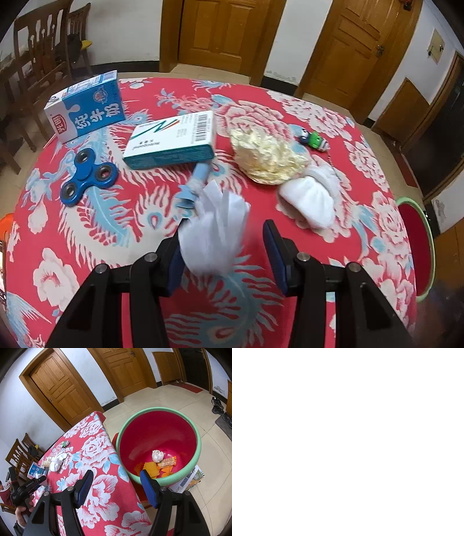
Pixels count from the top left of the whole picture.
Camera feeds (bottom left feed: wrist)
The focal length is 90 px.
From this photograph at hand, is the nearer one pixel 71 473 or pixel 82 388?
pixel 71 473

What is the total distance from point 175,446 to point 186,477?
0.15 meters

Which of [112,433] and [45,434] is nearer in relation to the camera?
[112,433]

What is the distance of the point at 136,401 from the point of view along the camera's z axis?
144.1 cm

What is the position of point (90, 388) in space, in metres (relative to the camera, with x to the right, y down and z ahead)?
(-0.472, -1.083, 1.283)

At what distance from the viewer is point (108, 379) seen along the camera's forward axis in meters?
1.25

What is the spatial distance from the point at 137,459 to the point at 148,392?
1739 mm

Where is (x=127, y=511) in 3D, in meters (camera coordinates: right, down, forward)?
(0.017, 0.100, 0.115)

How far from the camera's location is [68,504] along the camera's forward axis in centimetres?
5.5

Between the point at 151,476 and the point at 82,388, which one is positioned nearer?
the point at 151,476

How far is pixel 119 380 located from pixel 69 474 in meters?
1.96

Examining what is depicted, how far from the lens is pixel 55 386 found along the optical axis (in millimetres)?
1176

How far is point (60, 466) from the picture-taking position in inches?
10.99

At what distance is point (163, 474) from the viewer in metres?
0.35

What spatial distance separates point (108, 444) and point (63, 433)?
1.97 metres

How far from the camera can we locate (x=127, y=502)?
0.410 ft

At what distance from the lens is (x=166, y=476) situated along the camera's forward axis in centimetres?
34.2
